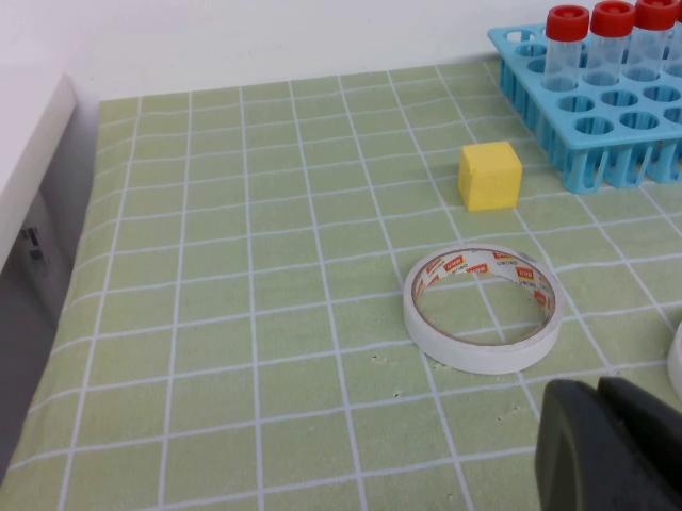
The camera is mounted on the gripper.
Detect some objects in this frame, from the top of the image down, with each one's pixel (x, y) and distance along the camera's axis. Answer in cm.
red capped test tube: [654, 19]; 47.6 cm
red capped test tube: [612, 22]; 47.6 cm
red capped test tube: [567, 26]; 47.6 cm
blue test tube rack: [620, 134]; 45.6 cm
yellow cube: [490, 175]; 46.4 cm
white tape roll: [448, 349]; 36.7 cm

